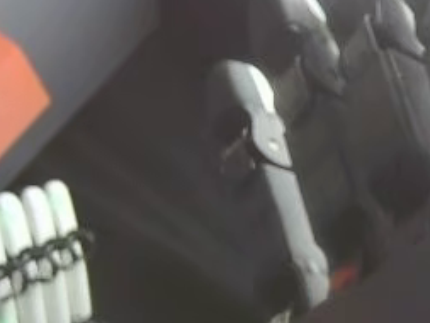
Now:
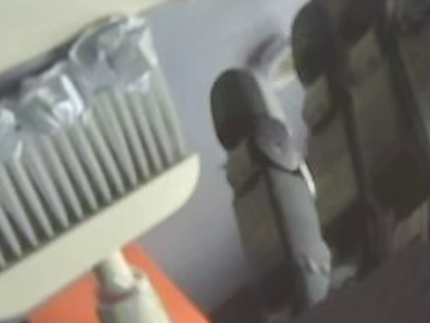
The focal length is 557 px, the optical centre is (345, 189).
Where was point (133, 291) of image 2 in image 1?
out of view
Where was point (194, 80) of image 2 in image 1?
out of view
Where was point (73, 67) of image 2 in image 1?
out of view
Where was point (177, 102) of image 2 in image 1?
out of view
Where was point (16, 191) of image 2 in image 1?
out of view
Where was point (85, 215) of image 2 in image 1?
out of view
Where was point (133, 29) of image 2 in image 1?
out of view
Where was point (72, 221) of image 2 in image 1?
out of view
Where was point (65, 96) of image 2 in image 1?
out of view
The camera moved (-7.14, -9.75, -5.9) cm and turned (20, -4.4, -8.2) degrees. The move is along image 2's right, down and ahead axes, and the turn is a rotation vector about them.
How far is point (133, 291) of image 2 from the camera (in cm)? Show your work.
Same point in image 1: out of view, so can't triangulate
Estimated depth: about 36.8 cm
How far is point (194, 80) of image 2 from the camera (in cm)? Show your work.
Same point in image 1: out of view, so can't triangulate
Estimated depth: about 38.8 cm
